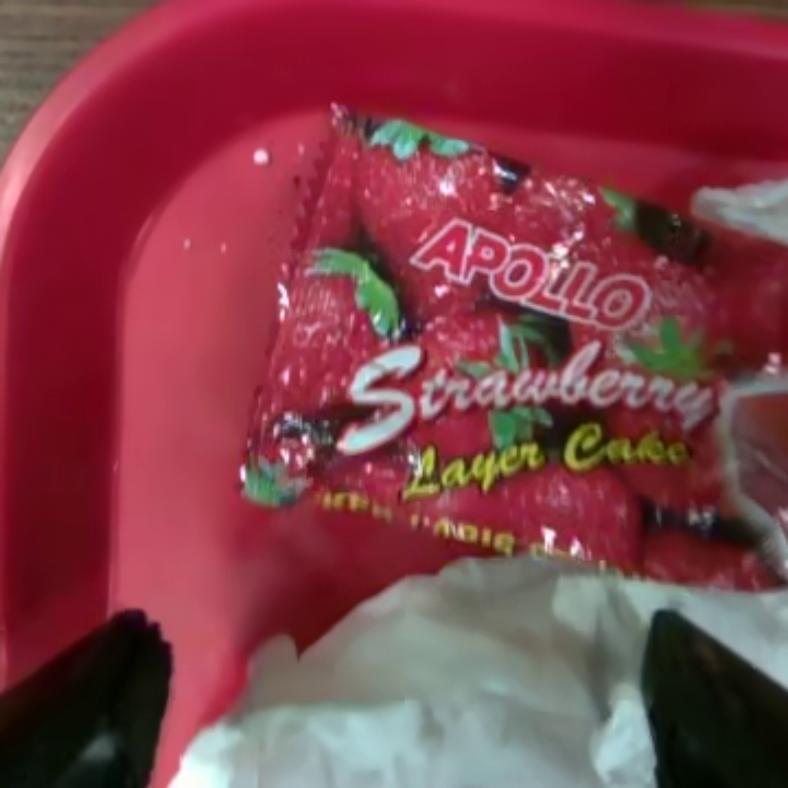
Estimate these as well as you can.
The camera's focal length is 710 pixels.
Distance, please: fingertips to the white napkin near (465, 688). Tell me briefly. Right now, the white napkin near (465, 688) is 0.5 inches from the gripper tips.
